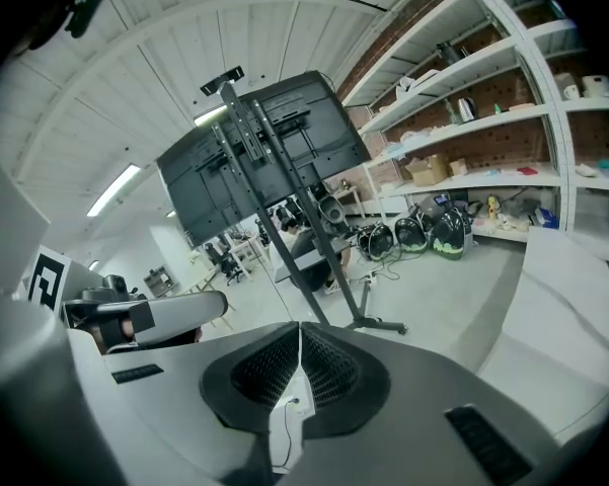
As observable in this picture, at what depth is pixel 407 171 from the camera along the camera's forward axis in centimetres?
193.3

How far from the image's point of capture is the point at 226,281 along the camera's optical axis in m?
3.707

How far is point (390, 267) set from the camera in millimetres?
1429

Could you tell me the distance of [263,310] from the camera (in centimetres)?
178.8

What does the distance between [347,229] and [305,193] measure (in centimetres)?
201.0

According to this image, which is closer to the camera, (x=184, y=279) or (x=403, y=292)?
(x=403, y=292)

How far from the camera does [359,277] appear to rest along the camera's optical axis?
1533 mm

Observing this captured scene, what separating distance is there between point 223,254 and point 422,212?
3.827 metres

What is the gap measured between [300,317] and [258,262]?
2.811m

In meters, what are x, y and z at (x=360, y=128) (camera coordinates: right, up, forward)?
(0.720, 1.493, 1.685)

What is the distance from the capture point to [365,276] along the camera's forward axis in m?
1.443

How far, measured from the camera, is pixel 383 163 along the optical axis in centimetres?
227.9

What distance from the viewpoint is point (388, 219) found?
2549mm

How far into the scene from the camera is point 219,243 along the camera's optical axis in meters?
3.488

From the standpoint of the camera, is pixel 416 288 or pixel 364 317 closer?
pixel 364 317

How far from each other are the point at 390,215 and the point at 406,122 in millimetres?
1589

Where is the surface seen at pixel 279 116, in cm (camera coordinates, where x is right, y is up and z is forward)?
(-12.2, 62.3, 63.8)

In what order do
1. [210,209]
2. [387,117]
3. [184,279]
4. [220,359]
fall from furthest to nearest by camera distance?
[184,279] > [387,117] > [210,209] > [220,359]

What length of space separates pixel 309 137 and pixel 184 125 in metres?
2.575

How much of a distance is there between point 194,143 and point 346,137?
34.38 inches

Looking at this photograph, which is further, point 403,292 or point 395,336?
point 403,292

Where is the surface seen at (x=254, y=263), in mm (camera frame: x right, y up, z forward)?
(-1305, -543, 3914)

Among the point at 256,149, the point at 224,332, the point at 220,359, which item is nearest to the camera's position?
the point at 220,359
